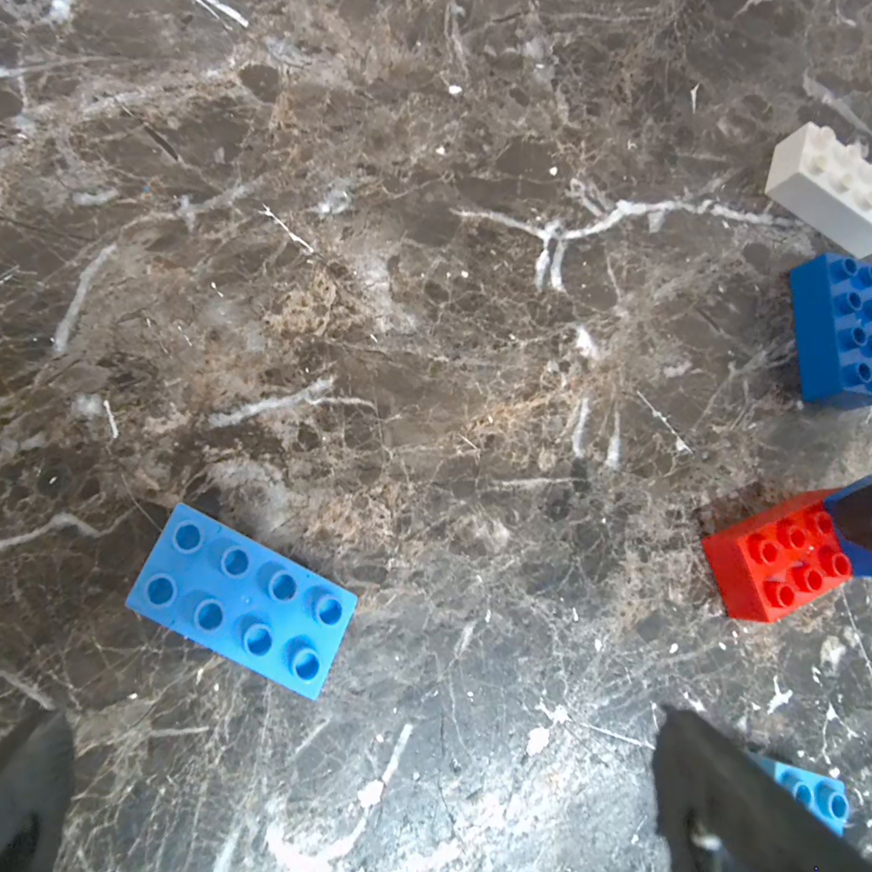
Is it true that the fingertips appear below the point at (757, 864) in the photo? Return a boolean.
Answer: False.
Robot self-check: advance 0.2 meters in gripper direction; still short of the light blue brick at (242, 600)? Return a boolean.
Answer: False
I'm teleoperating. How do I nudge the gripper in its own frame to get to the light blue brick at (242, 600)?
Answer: The TCP reaches the light blue brick at (242, 600) after a tool-frame translation of 36 millimeters to the left, 39 millimeters down and 72 millimeters forward.
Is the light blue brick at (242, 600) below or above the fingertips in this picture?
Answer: In the picture, the light blue brick at (242, 600) is above the fingertips.
